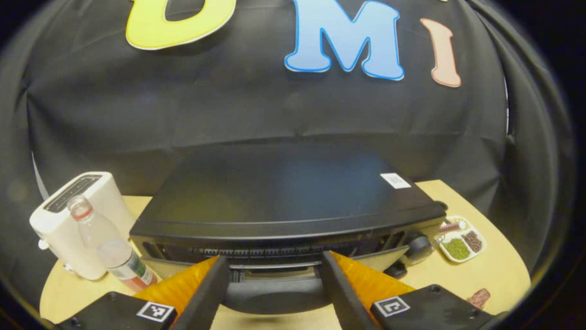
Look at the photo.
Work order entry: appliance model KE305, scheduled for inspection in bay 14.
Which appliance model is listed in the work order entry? Model KE305
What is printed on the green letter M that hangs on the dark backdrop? The letter M on the backdrop is blue rather than green, and no print is evident on it.
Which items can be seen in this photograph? In view are a black oven-like appliance, a white toaster-like appliance, a clear bottle, a sectioned dish of food, a light-coloured table, colourful letters on a dark cloth and a gripper.
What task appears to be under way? Apparently grasping the black appliance's handle
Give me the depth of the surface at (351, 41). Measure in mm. 415 millimeters
